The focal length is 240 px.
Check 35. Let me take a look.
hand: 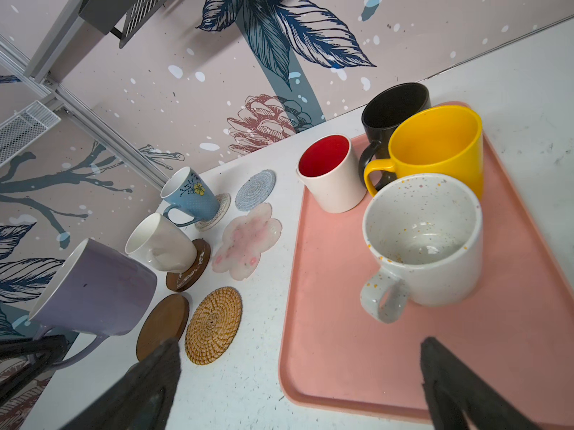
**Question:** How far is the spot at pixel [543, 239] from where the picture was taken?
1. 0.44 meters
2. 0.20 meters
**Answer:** 2

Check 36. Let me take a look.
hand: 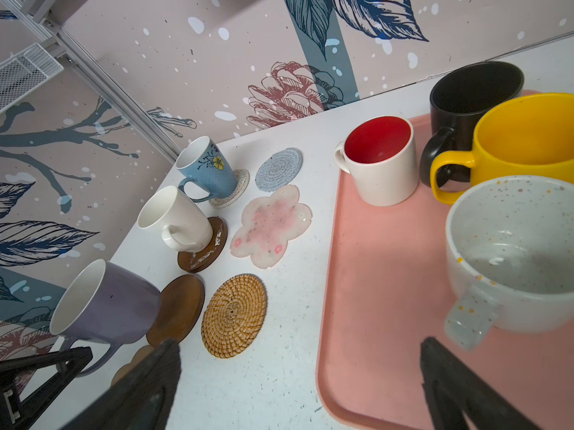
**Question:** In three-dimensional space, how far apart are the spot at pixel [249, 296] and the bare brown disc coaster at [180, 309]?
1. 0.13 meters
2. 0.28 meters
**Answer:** 1

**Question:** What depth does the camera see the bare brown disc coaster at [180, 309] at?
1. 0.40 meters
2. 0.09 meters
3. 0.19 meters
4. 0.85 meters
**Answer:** 1

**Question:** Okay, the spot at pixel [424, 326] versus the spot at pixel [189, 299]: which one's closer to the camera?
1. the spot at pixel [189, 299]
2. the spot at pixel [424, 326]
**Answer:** 2

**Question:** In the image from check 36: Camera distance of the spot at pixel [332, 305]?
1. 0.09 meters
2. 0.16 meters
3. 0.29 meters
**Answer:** 3

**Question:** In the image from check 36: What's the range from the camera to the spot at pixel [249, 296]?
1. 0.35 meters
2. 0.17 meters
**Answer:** 1

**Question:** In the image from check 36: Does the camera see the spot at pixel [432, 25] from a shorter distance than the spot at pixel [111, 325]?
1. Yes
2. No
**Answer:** 2

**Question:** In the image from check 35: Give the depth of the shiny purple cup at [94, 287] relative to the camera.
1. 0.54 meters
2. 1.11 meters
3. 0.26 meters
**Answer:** 3

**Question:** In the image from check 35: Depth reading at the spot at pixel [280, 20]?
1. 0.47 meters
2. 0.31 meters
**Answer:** 1

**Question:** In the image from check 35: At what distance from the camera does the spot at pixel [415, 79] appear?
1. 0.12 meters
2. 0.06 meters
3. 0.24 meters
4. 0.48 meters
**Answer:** 4

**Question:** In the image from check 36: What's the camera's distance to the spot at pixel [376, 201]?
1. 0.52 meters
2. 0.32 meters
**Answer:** 2

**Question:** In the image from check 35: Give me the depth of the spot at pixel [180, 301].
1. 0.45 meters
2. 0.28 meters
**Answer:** 1

